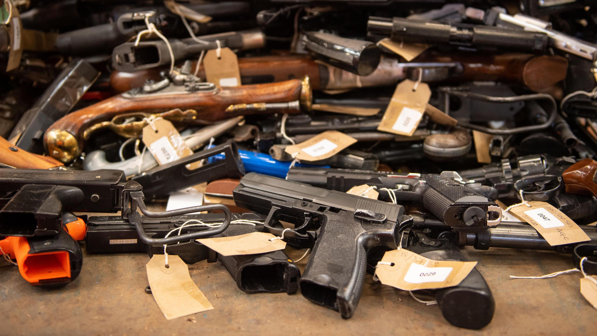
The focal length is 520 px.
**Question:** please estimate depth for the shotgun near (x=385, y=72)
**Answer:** Approx. 33.4 inches.

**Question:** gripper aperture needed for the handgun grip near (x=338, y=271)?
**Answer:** Approx. 2.4 inches.

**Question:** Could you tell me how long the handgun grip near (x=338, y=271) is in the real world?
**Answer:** Approx. 3.8 inches.

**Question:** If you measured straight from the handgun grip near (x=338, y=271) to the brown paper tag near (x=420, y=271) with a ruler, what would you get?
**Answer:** Approx. 3.8 inches.

